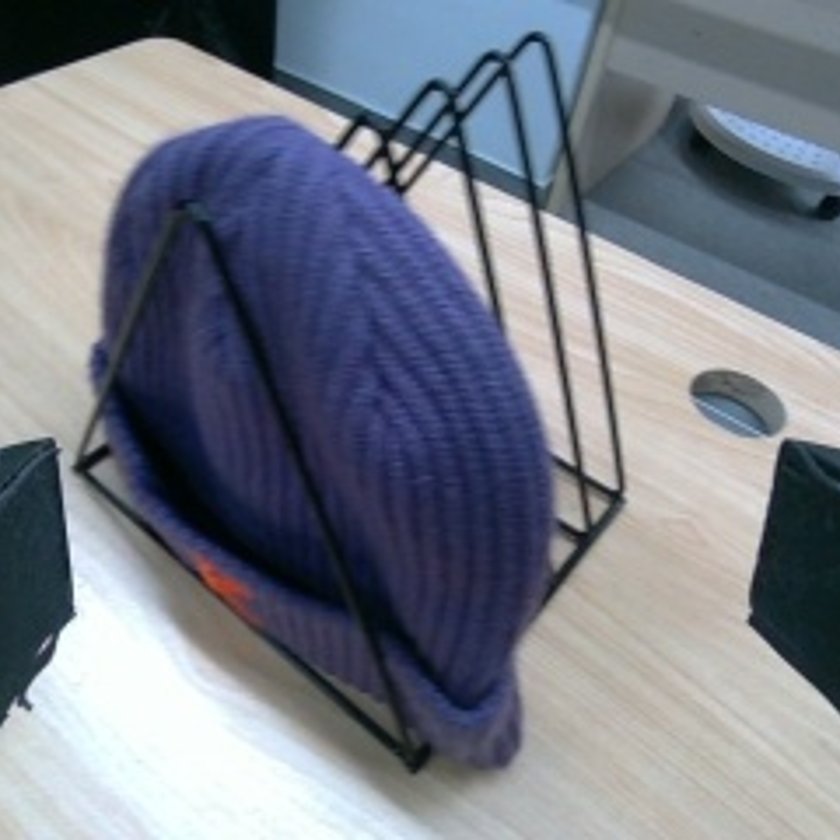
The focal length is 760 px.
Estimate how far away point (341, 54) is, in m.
1.741
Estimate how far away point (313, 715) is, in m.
0.273
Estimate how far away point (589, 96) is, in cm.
138.0
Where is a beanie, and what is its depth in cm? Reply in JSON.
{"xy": [341, 369], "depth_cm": 18.0}
